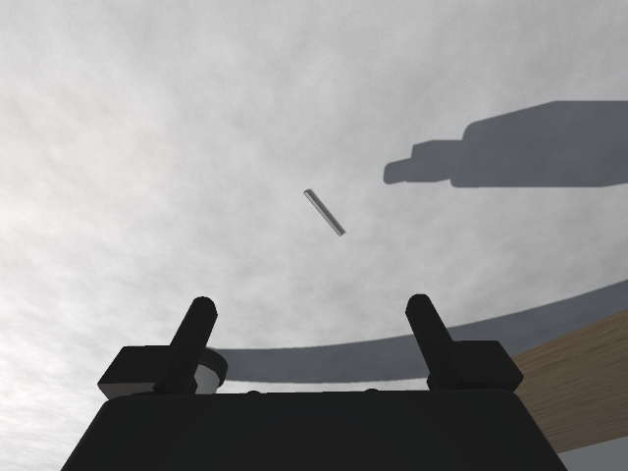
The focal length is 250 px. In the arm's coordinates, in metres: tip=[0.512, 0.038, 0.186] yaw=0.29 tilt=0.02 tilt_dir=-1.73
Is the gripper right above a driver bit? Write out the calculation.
Driver bit: at (323, 213)
Spot straight below the gripper: (312, 202)
Offset right in the image ~ 0.010 m
Offset up in the image ~ -0.010 m
Image right, in the arm's axes = (cos(yaw), sin(yaw)) = (cos(0.29), sin(0.29)) = (0.958, 0.286)
Image up, in the arm's axes = (-sin(yaw), cos(yaw)) = (-0.286, 0.958)
Move = offset right * image right + offset up * image up = 0.010 * (0.958, 0.286) + (-0.010) * (-0.286, 0.958) = (0.012, -0.007) m
Goal = tip + move = (0.512, 0.038) + (0.012, -0.007) = (0.524, 0.031) m
Length of the move = sqrt(0.012**2 + (-0.007)**2) = 0.014 m
Lined up (within 0.02 m)? 0.014 < 0.02, so yes
